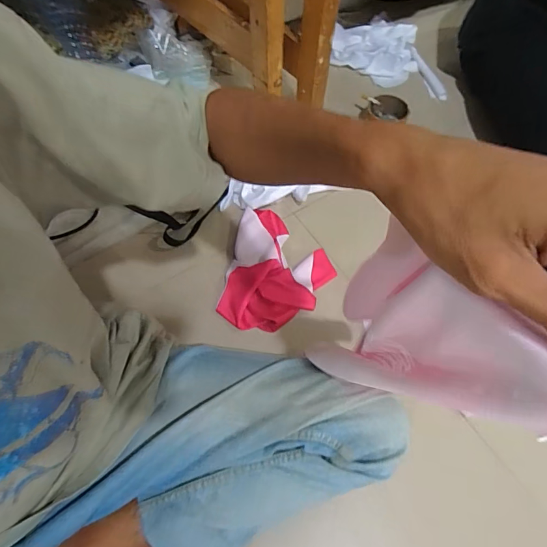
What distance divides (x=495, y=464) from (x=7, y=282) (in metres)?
0.59

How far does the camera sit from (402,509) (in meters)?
0.51

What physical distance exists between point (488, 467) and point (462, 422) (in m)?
0.06

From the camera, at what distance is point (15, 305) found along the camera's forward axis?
0.27 meters

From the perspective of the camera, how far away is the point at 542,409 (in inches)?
6.56

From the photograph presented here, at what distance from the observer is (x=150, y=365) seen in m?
0.46

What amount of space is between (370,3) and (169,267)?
805mm

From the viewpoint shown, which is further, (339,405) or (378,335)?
(339,405)

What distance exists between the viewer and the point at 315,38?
2.061 ft

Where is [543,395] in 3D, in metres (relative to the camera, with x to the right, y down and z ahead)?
(0.111, 0.050, 0.164)

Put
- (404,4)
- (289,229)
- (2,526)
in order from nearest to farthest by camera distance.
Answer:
(2,526) → (289,229) → (404,4)

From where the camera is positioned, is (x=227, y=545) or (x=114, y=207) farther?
(x=114, y=207)

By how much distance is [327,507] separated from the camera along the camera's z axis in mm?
524

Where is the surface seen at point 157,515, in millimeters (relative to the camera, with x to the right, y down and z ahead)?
(-128, 267, 437)

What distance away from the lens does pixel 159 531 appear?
437 millimetres

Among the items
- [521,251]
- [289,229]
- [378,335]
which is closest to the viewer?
[521,251]

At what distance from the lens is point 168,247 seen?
68.5 cm

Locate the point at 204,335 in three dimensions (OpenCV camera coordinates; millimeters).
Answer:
(-107, 95, 609)

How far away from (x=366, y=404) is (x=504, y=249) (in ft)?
1.13

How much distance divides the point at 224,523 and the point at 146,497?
3.62 inches

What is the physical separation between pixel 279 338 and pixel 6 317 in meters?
0.39

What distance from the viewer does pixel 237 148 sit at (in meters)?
0.32
